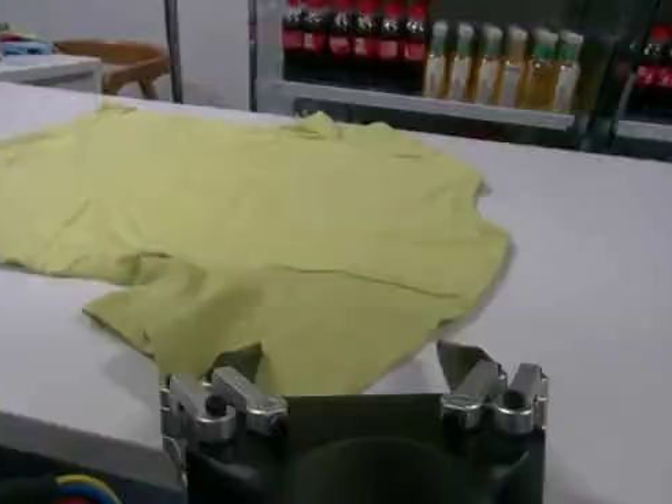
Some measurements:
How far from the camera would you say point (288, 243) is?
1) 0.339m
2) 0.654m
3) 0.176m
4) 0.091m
1
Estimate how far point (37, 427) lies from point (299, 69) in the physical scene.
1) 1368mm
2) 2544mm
1
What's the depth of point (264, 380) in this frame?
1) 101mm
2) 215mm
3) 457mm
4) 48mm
2
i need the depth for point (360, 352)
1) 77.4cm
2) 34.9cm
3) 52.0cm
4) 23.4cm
4
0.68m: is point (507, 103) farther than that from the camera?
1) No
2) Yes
2
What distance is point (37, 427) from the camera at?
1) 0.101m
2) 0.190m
2
